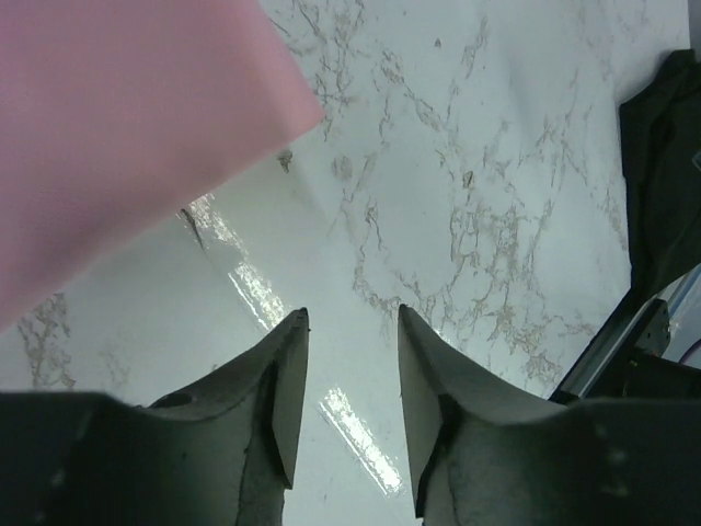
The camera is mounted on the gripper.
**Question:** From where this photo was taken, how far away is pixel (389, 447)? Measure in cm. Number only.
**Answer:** 27.3

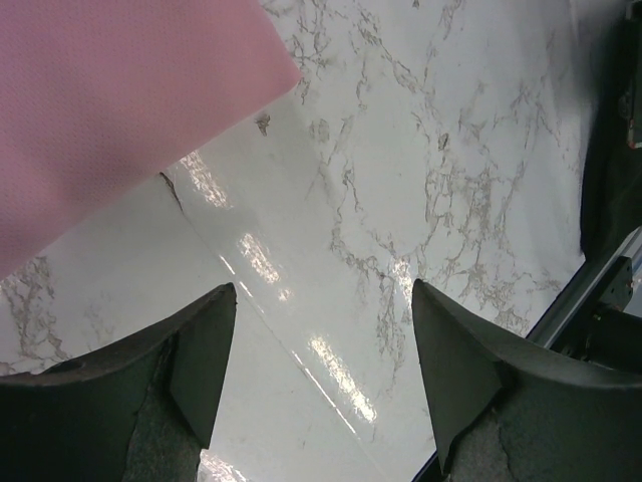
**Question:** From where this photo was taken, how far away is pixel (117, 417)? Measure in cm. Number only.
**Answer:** 6.5

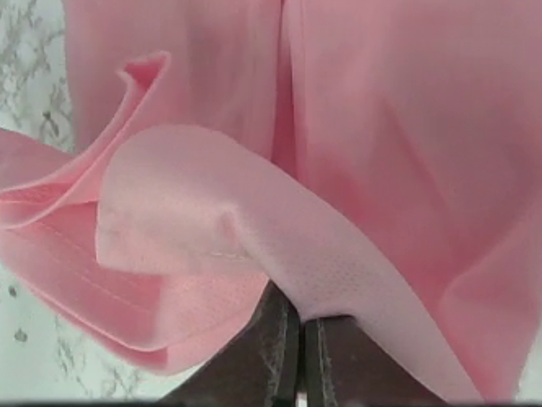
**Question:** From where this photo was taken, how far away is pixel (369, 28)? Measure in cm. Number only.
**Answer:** 22.4

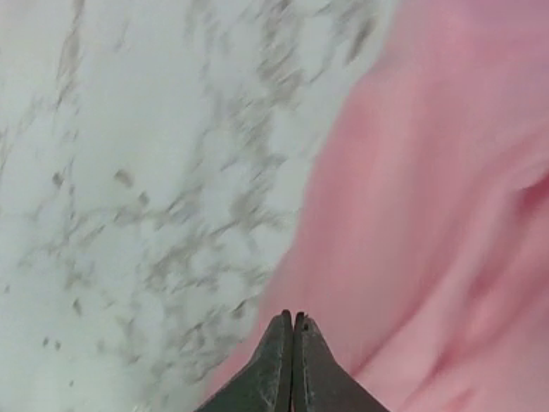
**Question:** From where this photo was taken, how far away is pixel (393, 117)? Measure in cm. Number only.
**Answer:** 22.9

